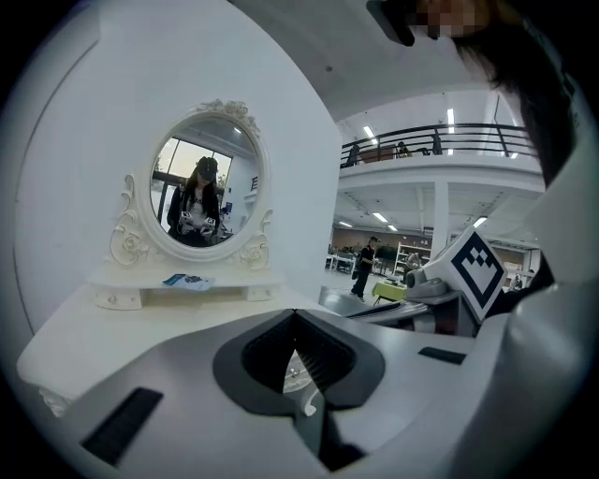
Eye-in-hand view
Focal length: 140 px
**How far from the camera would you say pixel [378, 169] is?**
98.0 inches

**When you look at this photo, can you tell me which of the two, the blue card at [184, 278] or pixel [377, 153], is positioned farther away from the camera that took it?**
Pixel [377, 153]

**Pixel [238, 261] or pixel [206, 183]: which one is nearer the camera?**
Pixel [206, 183]

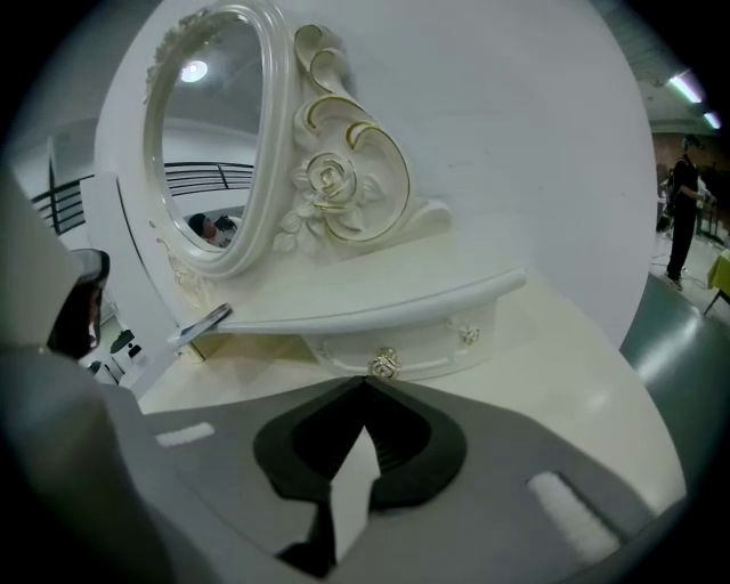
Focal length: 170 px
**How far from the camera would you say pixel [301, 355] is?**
8.9 inches

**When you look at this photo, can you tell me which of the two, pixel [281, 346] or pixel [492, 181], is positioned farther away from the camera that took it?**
Pixel [281, 346]

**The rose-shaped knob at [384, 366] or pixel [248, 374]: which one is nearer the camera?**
The rose-shaped knob at [384, 366]

